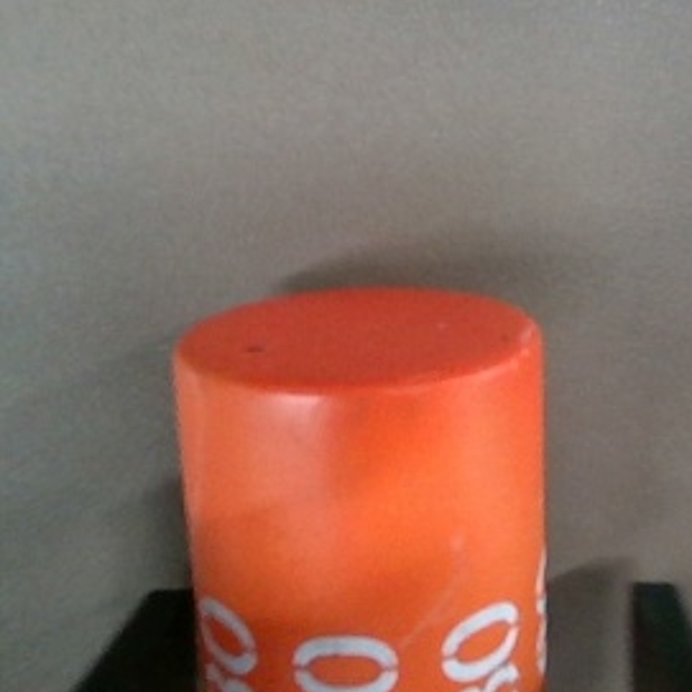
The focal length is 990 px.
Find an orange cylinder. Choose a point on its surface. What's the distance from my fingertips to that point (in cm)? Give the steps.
Where the fingertips would meet: pixel (415, 627), depth ≈ 16.4 cm
Orange cylinder: pixel (358, 422), depth ≈ 10.5 cm
Forward = object depth - fingertip depth = 10.5 - 16.4 = -5.9 cm
Right of the fingertips ≈ -0.2 cm
Down from the fingertips ≈ -4.4 cm
Straight-line distance = sqrt(forward^2 + right^2 + down^2) = sqrt((-5.9)^2 + (-0.2)^2 + (-4.4)^2) = 7.4 cm
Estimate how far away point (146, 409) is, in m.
0.147
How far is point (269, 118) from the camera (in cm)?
14.1
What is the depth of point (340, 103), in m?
0.141
